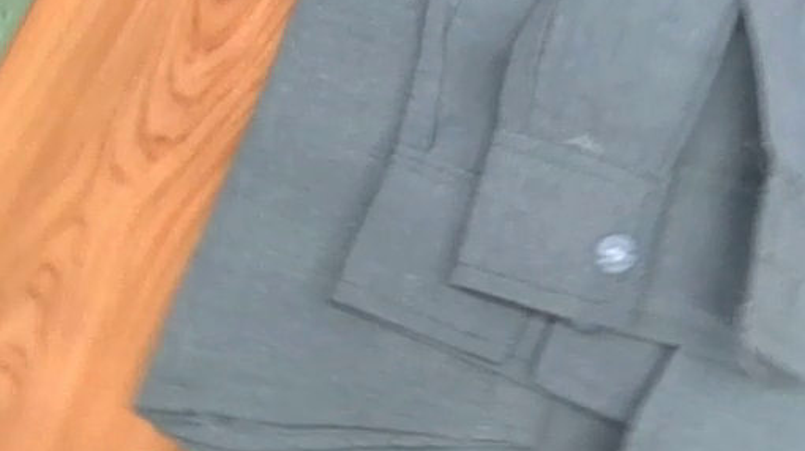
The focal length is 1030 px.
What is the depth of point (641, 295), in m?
0.311
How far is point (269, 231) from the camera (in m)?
0.326
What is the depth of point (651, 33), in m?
0.314
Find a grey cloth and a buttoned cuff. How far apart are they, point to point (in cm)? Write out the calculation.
Grey cloth: at (734, 38), depth ≈ 31.3 cm
Buttoned cuff: at (565, 212), depth ≈ 31.0 cm
Difference across the image ≈ 7.5 cm
Depth difference = 31.3 − 31.0 = 0.3 cm
Total distance = √(difference across the image² + depth difference²) = √(7.5² + 0.3²) = 7.5 cm
